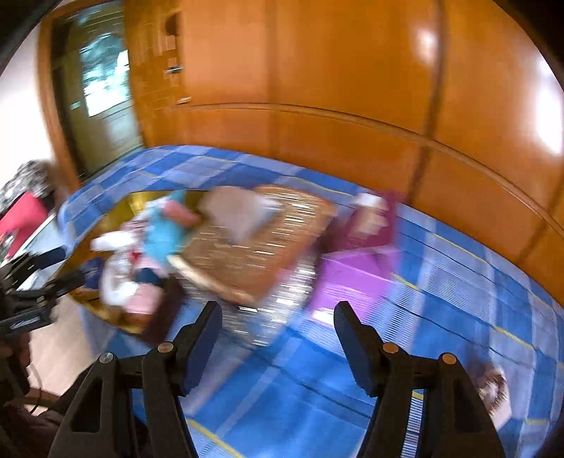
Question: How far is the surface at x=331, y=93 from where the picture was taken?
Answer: Depth: 382 millimetres.

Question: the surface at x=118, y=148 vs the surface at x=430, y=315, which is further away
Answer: It would be the surface at x=118, y=148.

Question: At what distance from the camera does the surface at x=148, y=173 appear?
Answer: I'd estimate 590 millimetres.

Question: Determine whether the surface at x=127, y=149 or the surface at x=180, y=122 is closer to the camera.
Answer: The surface at x=180, y=122 is closer to the camera.

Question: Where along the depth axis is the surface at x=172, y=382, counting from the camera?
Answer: 58 millimetres, roughly.

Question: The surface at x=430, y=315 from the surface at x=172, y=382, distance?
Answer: Just about 321 millimetres.

